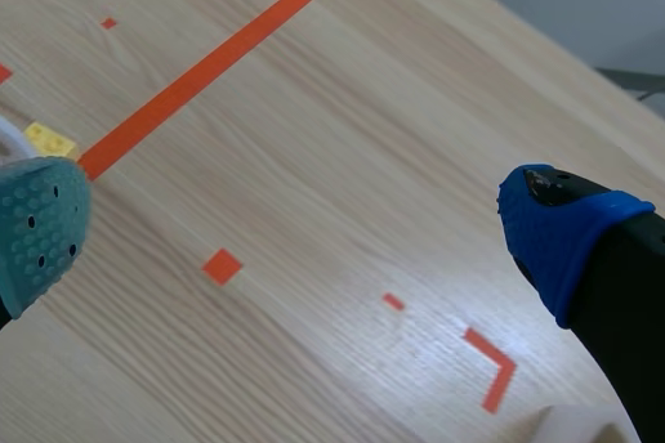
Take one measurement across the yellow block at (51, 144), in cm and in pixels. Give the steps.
Physical size ~ 3.7 cm
Endpoints: (25, 130), (73, 157)
Size in pixels = sqrt((73 - 25)**2 + (157 - 130)**2) = 55 px
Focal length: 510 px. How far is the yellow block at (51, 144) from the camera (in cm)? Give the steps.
Depth = focal length * physical size / size in pixels = 510 * 3.7 / 55 = 34.3 cm
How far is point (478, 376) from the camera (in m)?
0.349
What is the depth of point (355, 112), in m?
0.421
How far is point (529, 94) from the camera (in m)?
0.482
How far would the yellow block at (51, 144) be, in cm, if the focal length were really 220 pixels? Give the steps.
Depth = focal length * physical size / size in pixels = 220 * 3.7 / 55 = 14.8 cm
